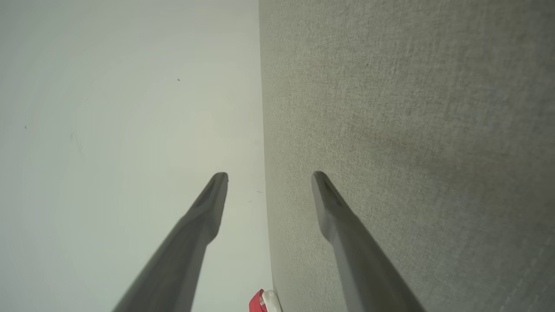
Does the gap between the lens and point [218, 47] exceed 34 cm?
yep
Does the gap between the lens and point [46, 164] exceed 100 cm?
nope
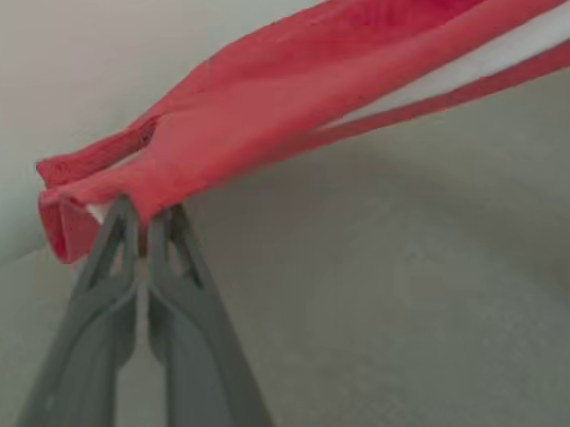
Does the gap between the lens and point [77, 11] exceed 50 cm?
nope
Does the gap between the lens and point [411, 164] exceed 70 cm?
nope
